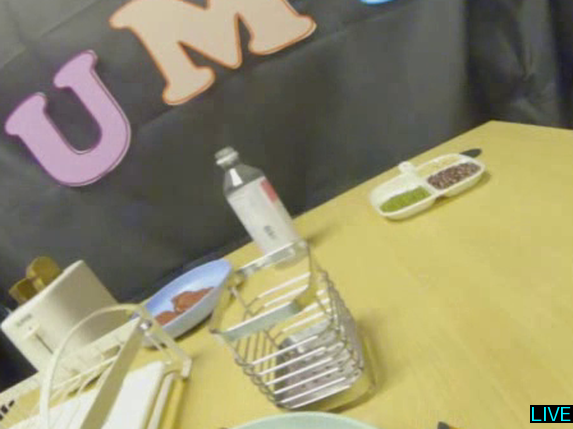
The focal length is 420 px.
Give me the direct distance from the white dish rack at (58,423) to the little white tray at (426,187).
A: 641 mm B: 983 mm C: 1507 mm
A
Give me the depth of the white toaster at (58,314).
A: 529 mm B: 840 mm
A
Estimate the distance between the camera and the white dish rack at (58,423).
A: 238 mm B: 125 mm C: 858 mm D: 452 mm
D
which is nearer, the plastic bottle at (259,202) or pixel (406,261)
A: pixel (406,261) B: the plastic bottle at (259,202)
A
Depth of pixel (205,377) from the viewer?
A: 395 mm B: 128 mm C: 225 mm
A
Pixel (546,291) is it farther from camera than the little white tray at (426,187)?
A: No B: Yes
A
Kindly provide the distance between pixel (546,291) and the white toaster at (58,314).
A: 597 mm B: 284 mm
A
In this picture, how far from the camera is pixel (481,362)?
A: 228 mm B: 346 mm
A
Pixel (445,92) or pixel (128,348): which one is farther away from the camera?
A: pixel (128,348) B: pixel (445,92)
B
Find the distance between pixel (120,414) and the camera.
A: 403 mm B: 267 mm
A
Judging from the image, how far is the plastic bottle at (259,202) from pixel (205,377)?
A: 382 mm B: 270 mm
B
